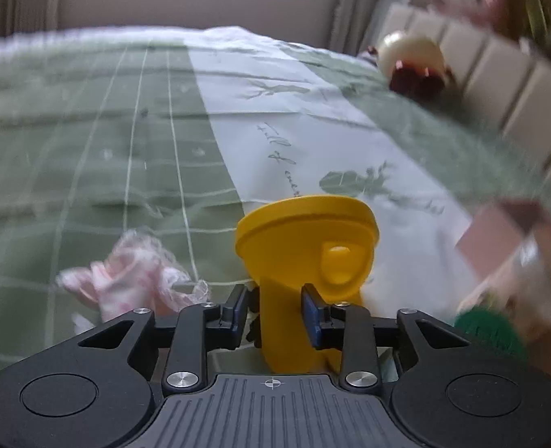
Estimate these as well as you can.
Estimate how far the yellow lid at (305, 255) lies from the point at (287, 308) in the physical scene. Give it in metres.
0.030 metres
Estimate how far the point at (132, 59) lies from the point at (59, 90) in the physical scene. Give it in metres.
0.214 metres
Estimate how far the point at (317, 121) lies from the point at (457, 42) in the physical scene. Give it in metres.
0.804 metres
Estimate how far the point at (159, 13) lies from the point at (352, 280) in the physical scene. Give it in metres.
1.980 metres
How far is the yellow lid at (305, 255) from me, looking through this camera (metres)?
0.158 metres
